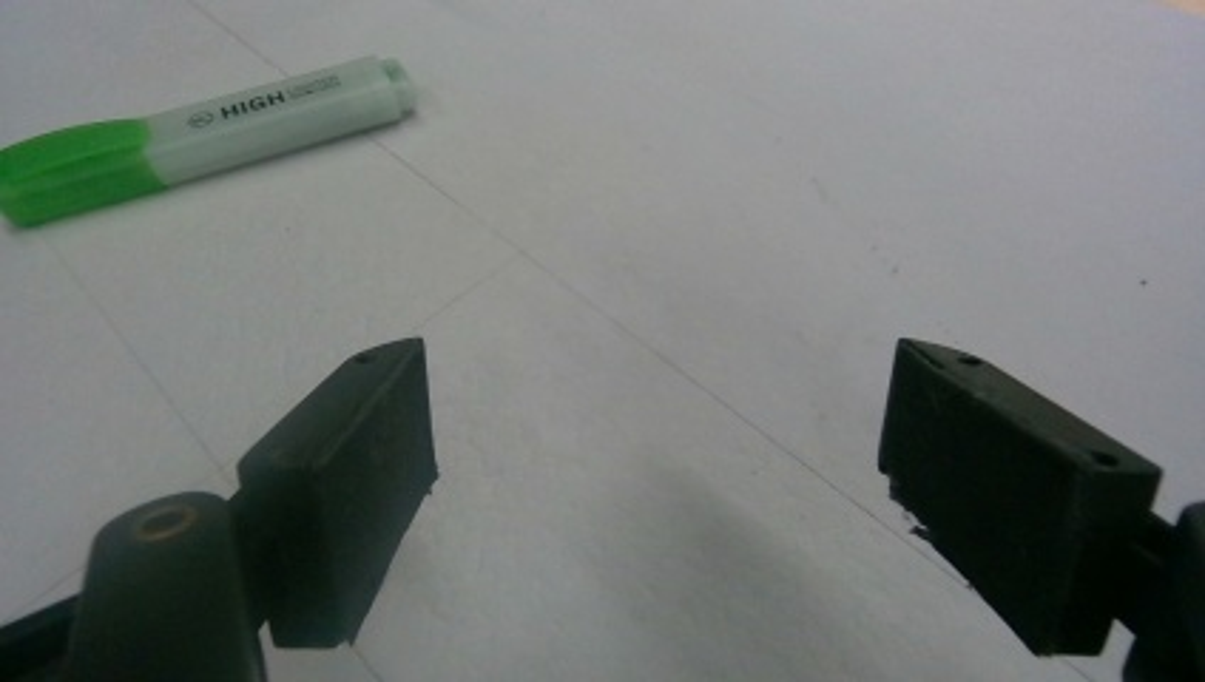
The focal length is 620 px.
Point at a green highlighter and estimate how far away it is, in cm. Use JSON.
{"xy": [86, 166], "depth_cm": 17.7}
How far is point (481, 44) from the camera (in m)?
0.242
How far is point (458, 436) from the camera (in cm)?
14.7
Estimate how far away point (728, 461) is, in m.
0.145
